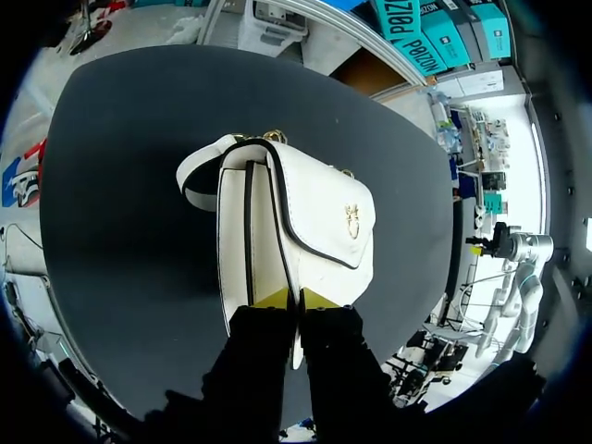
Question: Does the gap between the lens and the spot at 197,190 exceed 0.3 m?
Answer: No.

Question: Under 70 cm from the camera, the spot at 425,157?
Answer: Yes.

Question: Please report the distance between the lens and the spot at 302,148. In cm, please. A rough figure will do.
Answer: 25 cm.

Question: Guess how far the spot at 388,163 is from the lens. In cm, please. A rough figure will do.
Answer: 36 cm.

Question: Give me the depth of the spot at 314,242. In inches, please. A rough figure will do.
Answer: 4 in.

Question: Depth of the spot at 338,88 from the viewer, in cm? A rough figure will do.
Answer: 28 cm.

